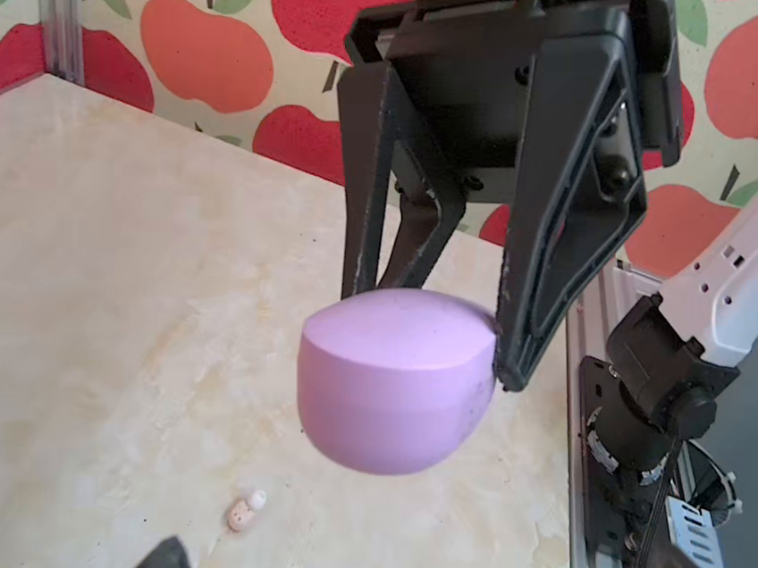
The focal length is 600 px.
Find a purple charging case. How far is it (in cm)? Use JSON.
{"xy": [391, 382], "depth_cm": 11.5}
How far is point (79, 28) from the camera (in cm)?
81.2
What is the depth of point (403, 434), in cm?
11.7
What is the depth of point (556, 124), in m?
0.14
